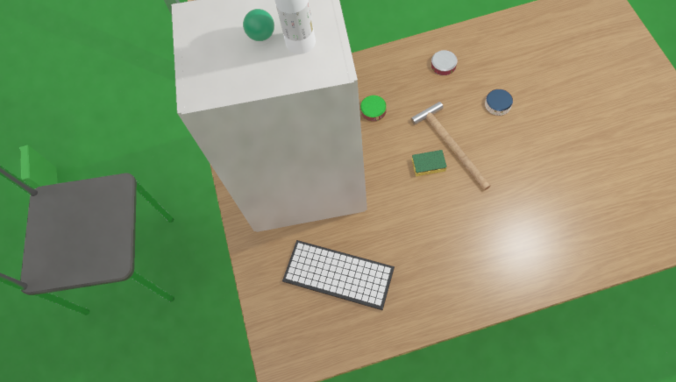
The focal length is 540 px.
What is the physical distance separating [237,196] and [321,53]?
495 mm

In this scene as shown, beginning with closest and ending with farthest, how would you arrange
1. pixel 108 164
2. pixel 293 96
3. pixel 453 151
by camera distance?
pixel 293 96
pixel 453 151
pixel 108 164

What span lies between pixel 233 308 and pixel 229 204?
0.836m

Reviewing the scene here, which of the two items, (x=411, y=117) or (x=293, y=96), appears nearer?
(x=293, y=96)

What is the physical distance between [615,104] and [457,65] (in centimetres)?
52.2

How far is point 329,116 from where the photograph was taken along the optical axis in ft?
3.716

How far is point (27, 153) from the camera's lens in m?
2.491

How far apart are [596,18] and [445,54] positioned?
1.843ft

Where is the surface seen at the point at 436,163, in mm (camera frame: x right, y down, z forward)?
(303, -85, 1658)

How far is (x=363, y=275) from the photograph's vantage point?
1.548m

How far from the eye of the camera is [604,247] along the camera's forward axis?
1.543 metres

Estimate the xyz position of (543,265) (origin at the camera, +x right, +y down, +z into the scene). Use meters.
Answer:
(0.586, 0.214, 1.535)

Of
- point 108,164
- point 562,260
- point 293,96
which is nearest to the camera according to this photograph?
point 293,96

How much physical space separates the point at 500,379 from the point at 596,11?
144.3cm

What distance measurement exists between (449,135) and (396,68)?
322 millimetres

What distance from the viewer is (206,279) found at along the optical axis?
7.983 ft

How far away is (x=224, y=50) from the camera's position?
109.1 cm

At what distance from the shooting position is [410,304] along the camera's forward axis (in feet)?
4.988

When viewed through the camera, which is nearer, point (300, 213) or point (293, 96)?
point (293, 96)

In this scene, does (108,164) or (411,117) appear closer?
(411,117)

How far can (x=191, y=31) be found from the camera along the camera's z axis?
1.118 m

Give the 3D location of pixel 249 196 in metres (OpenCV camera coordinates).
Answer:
(-0.231, 0.015, 1.414)

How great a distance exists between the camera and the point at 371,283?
60.49 inches
